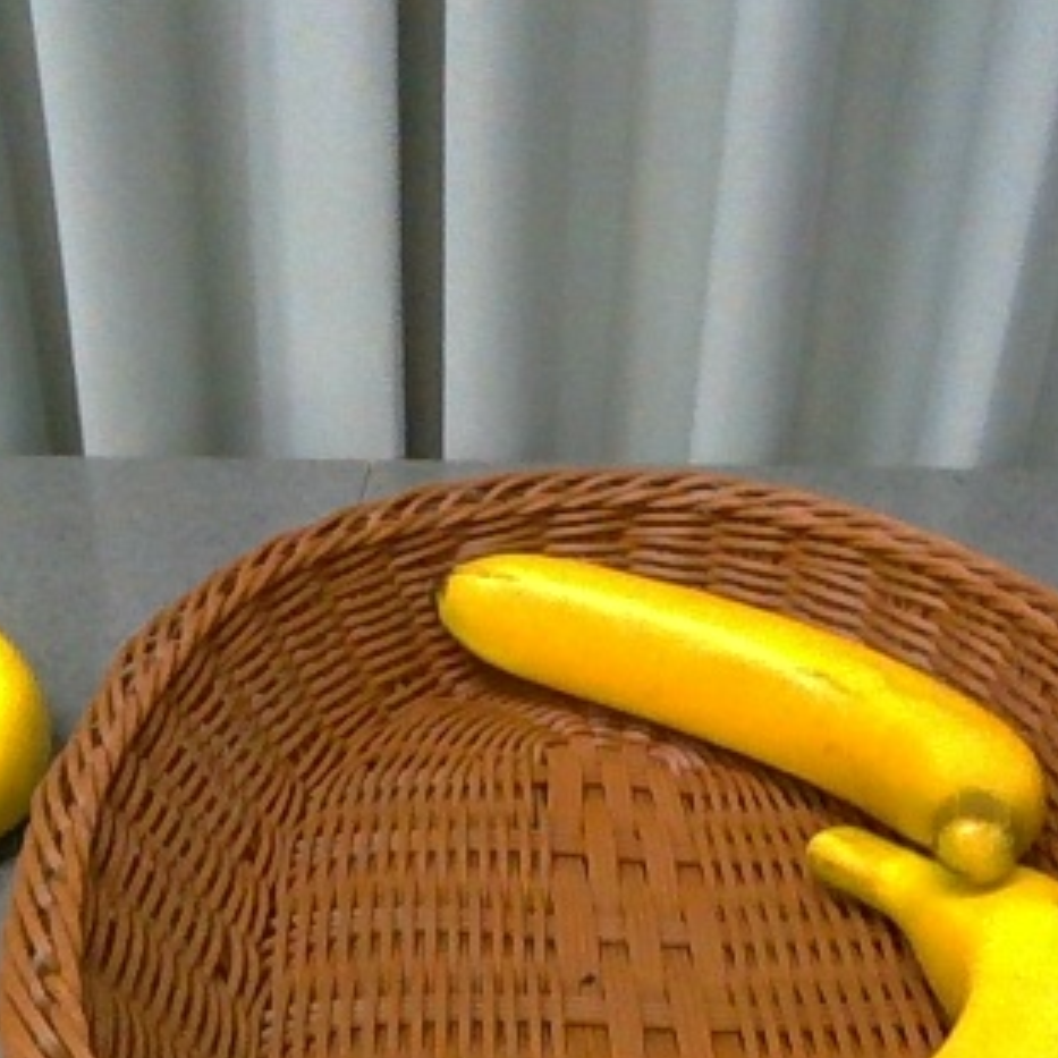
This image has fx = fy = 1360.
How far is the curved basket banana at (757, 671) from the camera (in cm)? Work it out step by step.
True size ~ 3.9 cm
Edge pixels: (725, 743), (782, 616)
Size in pixels = sqrt((782 - 725)**2 + (743 - 616)**2) = 139 px
Depth = focal length * true size / size in pixels = 1360 * 3.9 / 139 = 38.2 cm
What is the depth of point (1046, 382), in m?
0.623
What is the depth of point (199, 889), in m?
0.316
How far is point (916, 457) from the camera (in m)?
0.635
